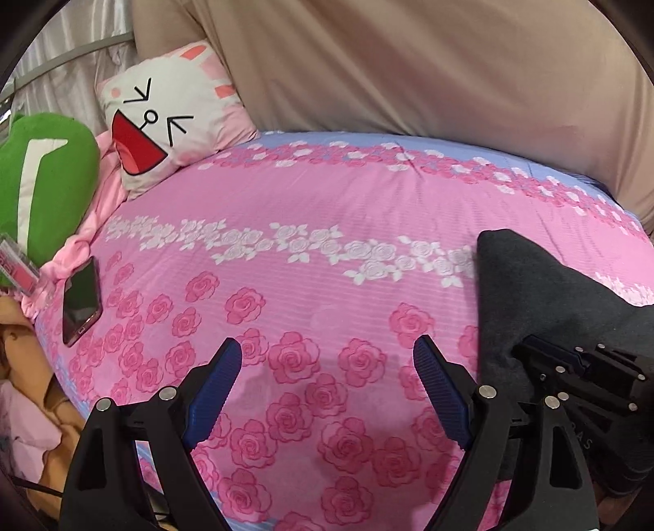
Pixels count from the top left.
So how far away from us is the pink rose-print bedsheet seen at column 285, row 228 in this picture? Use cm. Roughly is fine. 28 centimeters
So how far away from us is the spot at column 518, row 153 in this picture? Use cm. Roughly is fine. 42 centimeters
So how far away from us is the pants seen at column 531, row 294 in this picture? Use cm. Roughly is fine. 16 centimeters
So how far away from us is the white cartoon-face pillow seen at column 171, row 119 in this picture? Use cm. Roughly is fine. 39 centimeters
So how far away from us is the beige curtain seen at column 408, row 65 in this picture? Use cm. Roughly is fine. 34 centimeters
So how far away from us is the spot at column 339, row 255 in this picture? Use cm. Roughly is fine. 25 centimeters
